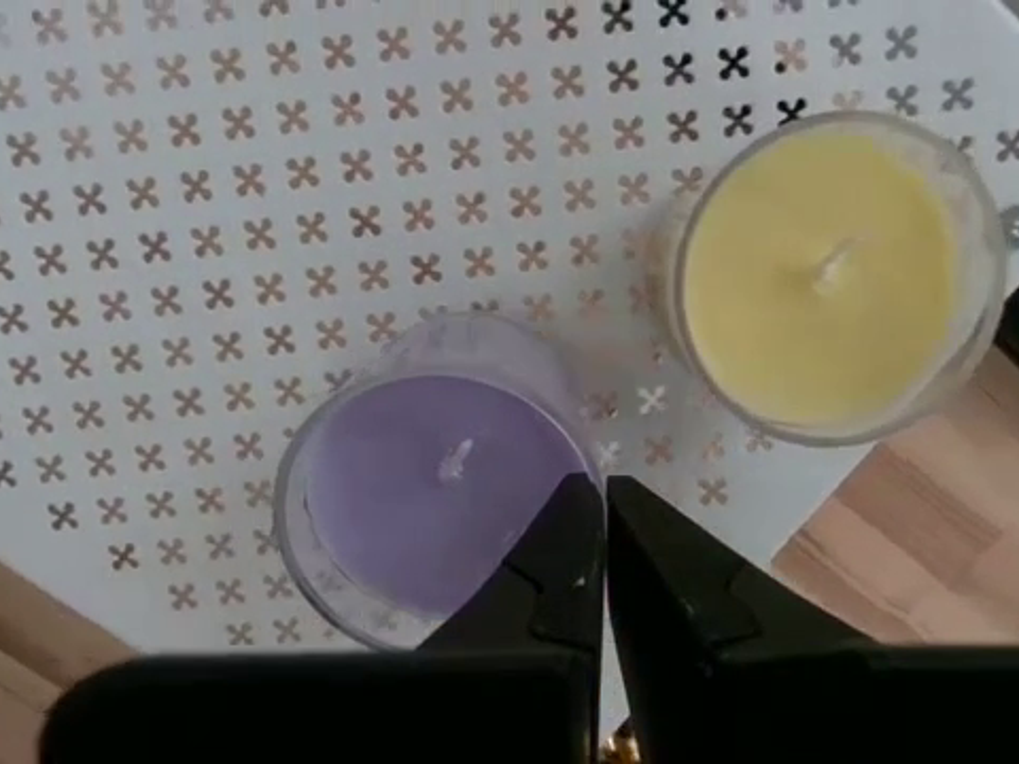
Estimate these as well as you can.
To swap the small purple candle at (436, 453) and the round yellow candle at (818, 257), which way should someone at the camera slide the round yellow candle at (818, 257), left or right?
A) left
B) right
A) left
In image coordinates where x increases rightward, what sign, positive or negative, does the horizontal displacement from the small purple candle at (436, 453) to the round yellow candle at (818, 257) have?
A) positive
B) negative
A) positive
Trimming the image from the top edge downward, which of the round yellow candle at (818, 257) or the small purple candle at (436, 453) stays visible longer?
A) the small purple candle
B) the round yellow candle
A) the small purple candle
